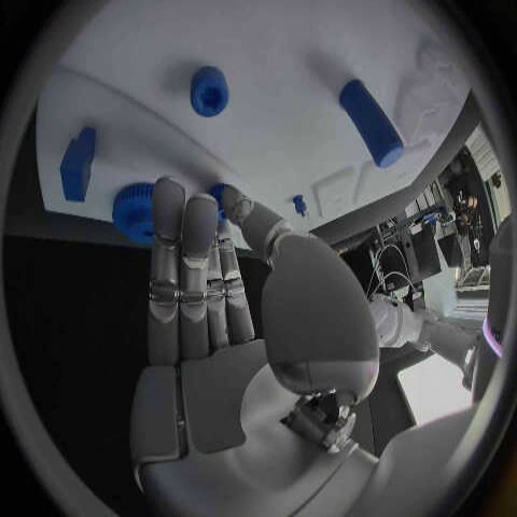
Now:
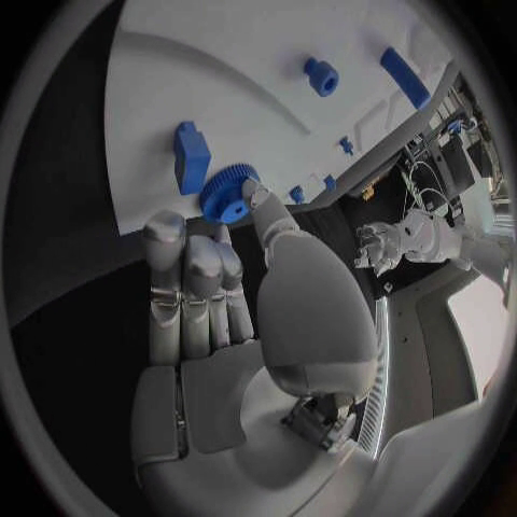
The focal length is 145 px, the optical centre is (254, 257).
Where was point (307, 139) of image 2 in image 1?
[243, 182]
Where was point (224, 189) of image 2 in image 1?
[130, 207]
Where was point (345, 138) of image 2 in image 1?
[299, 196]
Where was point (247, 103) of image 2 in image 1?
[149, 121]
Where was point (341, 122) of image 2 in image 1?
[292, 175]
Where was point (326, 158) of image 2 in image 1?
[276, 212]
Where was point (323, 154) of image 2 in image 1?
[270, 206]
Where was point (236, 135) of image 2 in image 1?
[143, 153]
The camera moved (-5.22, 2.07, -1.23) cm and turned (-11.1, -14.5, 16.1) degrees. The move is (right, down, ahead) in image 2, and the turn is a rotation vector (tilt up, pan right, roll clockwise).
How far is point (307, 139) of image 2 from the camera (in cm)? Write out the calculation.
Same point in image 1: (243, 182)
Lens distortion: too large to triangulate
Estimated depth ≈ 12.3 cm
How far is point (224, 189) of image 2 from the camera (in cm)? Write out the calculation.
Same point in image 1: (130, 207)
Lens distortion: too large to triangulate
Estimated depth ≈ 11.0 cm
